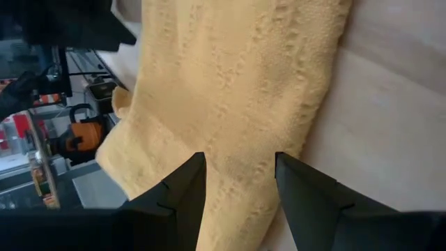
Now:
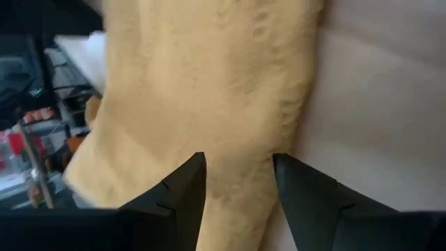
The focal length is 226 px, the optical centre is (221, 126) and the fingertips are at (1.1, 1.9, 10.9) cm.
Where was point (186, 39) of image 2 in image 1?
[220, 45]
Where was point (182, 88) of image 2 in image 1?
[212, 86]
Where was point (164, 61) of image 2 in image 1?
[196, 62]
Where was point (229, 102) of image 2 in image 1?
[257, 101]
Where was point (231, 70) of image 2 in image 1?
[261, 75]
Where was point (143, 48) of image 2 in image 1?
[178, 48]
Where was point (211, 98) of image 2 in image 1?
[239, 98]
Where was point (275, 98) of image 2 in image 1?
[296, 102]
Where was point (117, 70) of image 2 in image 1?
[150, 64]
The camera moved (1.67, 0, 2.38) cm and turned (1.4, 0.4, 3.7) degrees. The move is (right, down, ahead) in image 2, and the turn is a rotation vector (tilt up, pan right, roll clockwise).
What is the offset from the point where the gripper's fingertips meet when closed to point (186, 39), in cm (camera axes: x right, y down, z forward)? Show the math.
In image 1: (220, 45)
Lens distortion: small
With the camera's turn undone = (220, 45) rotated by (-1.4, -0.4, -3.7) degrees = (213, 51)
Shift in x = 213 − 186 = 27 px
Pixels from centre = 213 − 221 = -8 px
Depth = (focal length × move right − pixels from centre × move ahead) / shift = (226 × 1.67 − (-8) × 2.38) / 27 = (377.42 − (-19.04)) / 27 = 396.46 / 27 = 14.7 cm
Right of the camera = (x − centre x) × depth / focal length = (186 − 221) × 14.7 / 226 = -2.3 cm
Down from the camera = (y − centre y) × depth / focal length = (39 − 126) × 14.7 / 226 = -5.7 cm
Offset = (right, down, depth) − fingertips = (-2.3, -5.7, 14.7) − (1.1, 1.9, 10.9) = (-3.4, -7.6, 3.8) cm
Between the fingers? no
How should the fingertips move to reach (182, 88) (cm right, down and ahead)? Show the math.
In image 1: (212, 86)
Lens distortion: small
With the camera's turn undone = (212, 86) rotated by (-1.4, -0.4, -3.7) degrees = (208, 92)
Shift in x = 208 − 182 = 26 px
Pixels from centre = 208 − 221 = -13 px
Depth = (focal length × move right − pixels from centre × move ahead) / shift = (226 × 1.67 − (-13) × 2.38) / 26 = (377.42 − (-30.94)) / 26 = 408.36 / 26 = 15.7 cm
Right of the camera = (x − centre x) × depth / focal length = (182 − 221) × 15.7 / 226 = -2.7 cm
Down from the camera = (y − centre y) × depth / focal length = (88 − 126) × 15.7 / 226 = -2.6 cm
Offset = (right, down, depth) − fingertips = (-2.7, -2.6, 15.7) − (1.1, 1.9, 10.9) = (-3.8, -4.5, 4.8) cm
Between the fingers? no
